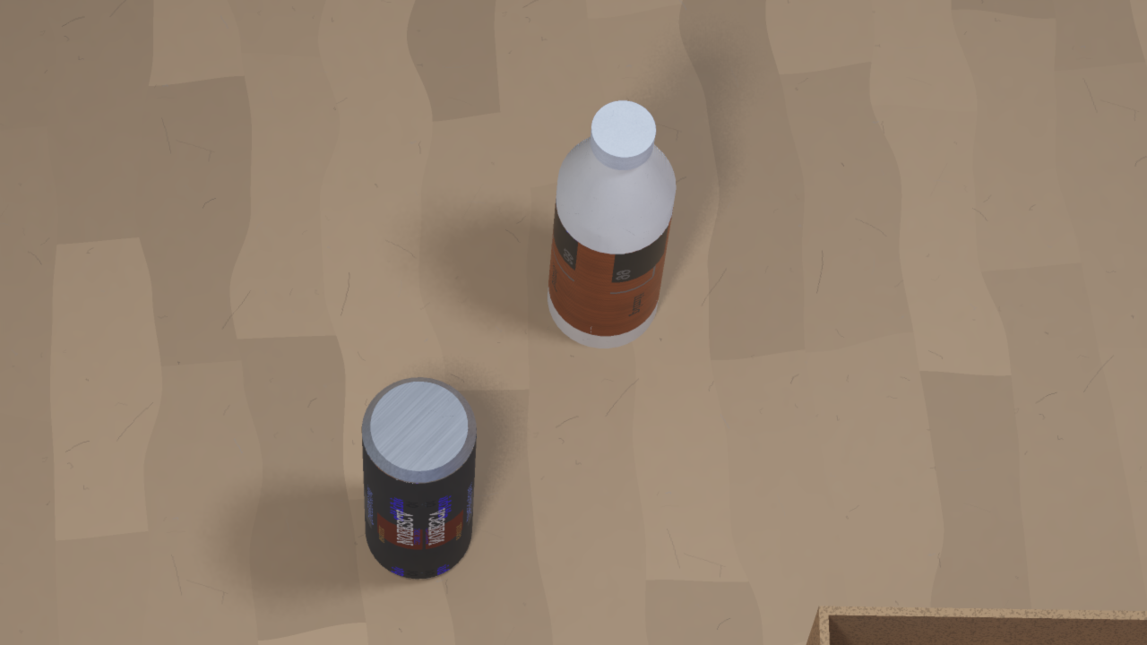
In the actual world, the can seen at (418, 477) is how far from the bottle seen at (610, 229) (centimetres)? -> 16 centimetres
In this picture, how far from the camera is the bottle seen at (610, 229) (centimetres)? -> 154 centimetres
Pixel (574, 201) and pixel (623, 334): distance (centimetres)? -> 13 centimetres
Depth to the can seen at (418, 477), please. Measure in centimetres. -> 148 centimetres
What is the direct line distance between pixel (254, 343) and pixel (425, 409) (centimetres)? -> 19 centimetres
